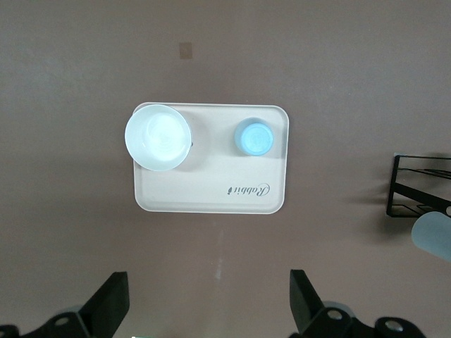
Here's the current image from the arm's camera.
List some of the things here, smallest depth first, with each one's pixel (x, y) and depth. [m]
black metal rack: [428, 202], 0.455 m
light blue cup: [253, 136], 0.459 m
white bowl: [158, 137], 0.529 m
white rectangular tray: [214, 177], 0.561 m

